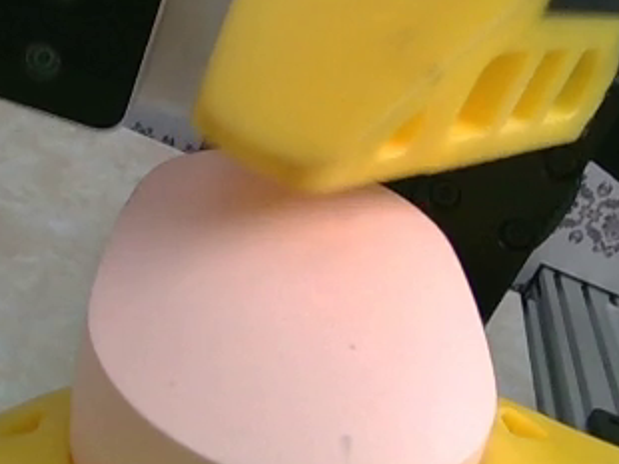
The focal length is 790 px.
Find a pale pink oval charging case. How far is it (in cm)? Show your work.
Pixel: (284, 387)
Opposite edges: (79, 360), (481, 446)
Span in pixels = √((481 - 79)² + (446 - 360)²) = 411 px
Actual span ≈ 3.5 cm
Distance = focal length · actual span / span in pixels = 790 · 3.5 / 411 = 6.7 cm
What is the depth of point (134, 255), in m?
0.077
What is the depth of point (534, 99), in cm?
9.8
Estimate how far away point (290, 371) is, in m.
0.066
